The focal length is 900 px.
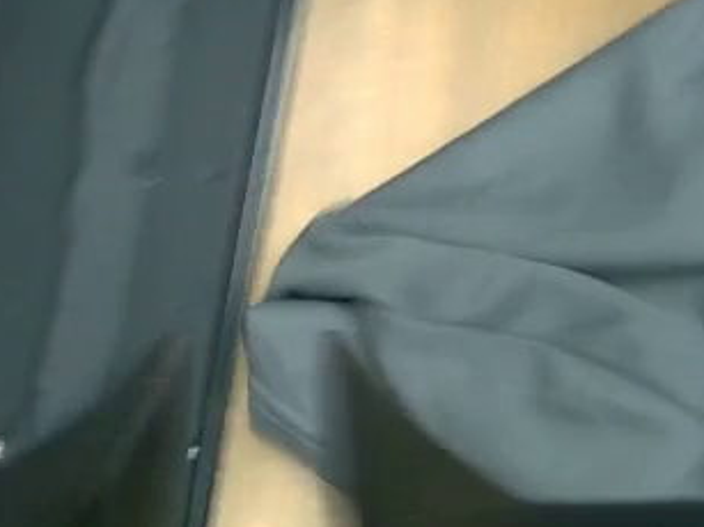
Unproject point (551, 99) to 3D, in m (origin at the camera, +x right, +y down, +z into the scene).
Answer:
(0.068, -0.057, 0.315)

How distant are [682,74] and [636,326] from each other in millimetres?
88

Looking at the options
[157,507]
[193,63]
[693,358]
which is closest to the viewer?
[157,507]

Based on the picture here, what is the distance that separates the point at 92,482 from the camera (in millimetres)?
85

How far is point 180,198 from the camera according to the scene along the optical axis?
33.4 centimetres

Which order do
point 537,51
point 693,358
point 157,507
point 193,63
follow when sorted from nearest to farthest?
point 157,507 → point 693,358 → point 537,51 → point 193,63

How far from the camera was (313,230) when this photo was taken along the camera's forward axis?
322mm

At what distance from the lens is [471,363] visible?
305mm

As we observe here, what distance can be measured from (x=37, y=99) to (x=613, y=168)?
22.1cm

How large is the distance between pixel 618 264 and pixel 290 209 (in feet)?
0.374

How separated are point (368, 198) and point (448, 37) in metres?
0.066

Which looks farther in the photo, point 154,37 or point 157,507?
point 154,37

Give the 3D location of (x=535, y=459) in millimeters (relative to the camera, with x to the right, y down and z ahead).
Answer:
(58, 63, 296)

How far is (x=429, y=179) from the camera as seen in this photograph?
31.8 centimetres

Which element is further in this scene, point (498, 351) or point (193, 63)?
point (193, 63)

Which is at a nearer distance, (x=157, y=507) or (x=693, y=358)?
(x=157, y=507)

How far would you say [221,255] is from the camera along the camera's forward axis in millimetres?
328

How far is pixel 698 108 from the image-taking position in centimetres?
30.7

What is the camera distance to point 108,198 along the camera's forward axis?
0.339 metres

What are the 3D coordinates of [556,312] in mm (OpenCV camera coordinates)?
(66, 16, 302)

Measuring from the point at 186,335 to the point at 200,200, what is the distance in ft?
0.165

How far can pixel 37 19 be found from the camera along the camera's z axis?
0.359 metres

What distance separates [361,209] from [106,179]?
10.0 cm
